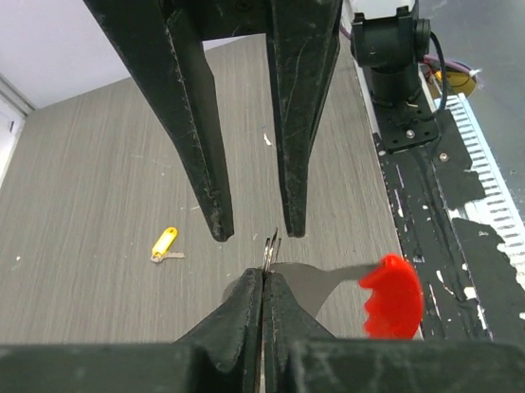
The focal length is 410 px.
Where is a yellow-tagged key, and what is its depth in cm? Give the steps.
Pixel: (163, 243)
Edges: (154, 260), (172, 228)
Size in the image = sqrt((172 - 154)^2 + (260 - 228)^2) = 37 px
Actual size: about 5.2 cm
Distance from the camera = focal length * actual size / size in the image = 410 * 5.2 / 37 = 57.6 cm
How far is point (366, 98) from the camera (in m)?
0.60
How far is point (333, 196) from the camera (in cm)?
53.5
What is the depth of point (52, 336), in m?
0.57
